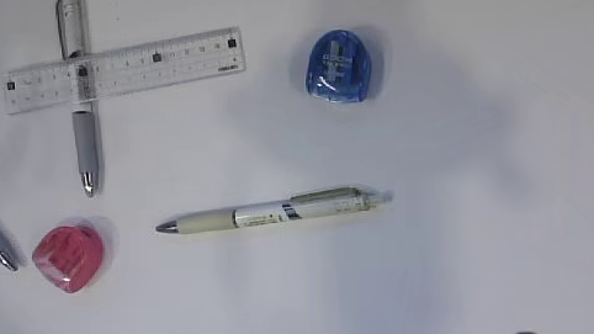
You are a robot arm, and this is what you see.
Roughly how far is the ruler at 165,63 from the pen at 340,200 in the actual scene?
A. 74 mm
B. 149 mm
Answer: B
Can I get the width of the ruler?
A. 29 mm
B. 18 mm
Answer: A
